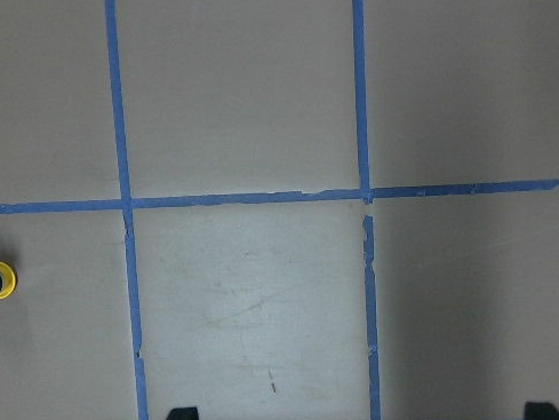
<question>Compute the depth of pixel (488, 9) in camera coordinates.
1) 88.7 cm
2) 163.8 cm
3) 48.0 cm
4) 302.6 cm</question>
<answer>3</answer>
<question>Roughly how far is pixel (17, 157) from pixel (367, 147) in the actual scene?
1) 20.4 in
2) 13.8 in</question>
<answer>2</answer>
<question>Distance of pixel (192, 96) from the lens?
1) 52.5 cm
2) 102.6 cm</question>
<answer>1</answer>
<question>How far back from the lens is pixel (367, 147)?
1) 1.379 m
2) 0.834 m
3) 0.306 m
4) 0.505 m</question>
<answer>4</answer>
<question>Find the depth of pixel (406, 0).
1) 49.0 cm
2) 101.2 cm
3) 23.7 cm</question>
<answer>1</answer>
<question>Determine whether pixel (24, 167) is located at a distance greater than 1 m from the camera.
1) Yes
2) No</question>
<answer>2</answer>
